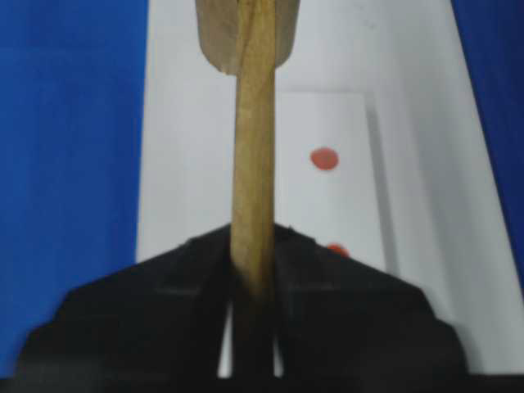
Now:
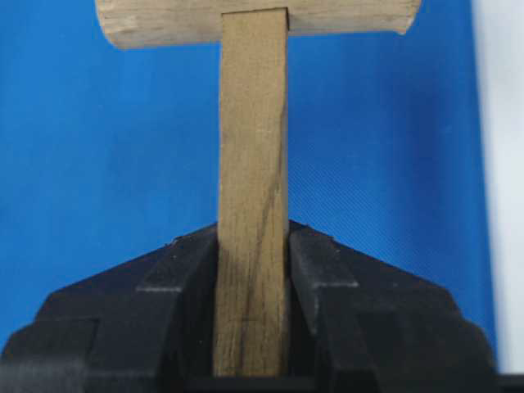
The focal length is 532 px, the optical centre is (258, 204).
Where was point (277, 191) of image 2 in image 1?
moved
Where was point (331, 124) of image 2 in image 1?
[37, 223]
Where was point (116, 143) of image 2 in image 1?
out of view
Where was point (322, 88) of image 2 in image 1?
[34, 195]
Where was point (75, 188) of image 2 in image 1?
out of view
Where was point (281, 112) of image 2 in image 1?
moved
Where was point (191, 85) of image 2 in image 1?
out of view
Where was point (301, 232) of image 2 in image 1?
on the gripper
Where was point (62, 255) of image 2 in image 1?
out of view
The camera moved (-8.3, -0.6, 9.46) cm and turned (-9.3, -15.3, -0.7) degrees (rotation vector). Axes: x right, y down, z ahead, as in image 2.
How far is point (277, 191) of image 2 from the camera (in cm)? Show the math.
Match in image 1: it moved, so can't triangulate
Depth by eye: about 13.2 cm
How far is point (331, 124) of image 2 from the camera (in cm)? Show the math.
Match in image 1: (37, 223)
Lens distortion: small
With the camera's turn undone = (37, 223) rotated by (9.3, 15.3, 0.7) degrees = (190, 136)
Disparity in x = 190 - 331 = -141 px
Pixels from centre = 190 - 258 = -68 px
Depth = (focal length * move right - pixels from centre * move ahead) / disparity = (532 * (-8.3) - (-68) * 9.46) / (-141) = (-4415.6 - (-643.28)) / (-141) = -3772.32 / (-141) = 26.8 cm
